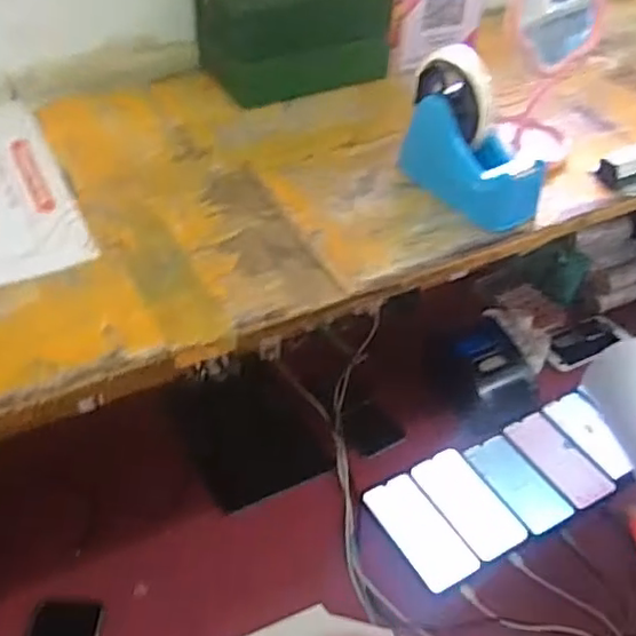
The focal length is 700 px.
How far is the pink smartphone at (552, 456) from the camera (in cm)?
96.6
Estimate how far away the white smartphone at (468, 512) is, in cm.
91.1
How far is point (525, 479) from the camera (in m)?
0.930
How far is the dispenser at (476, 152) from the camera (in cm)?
61.0
